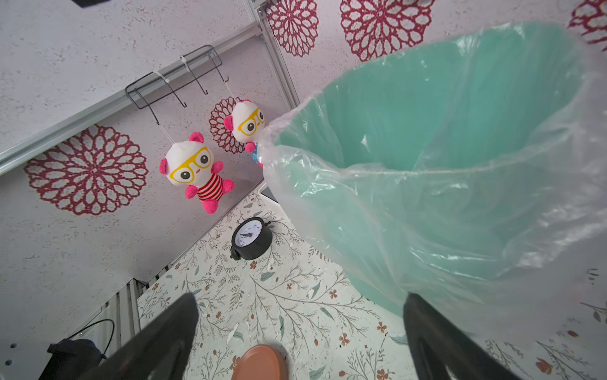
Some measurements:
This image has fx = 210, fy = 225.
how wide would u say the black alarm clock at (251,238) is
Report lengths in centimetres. ~9.6 cm
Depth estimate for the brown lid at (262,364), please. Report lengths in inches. ~12.0 in
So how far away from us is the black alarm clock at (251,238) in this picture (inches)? ~18.9 in
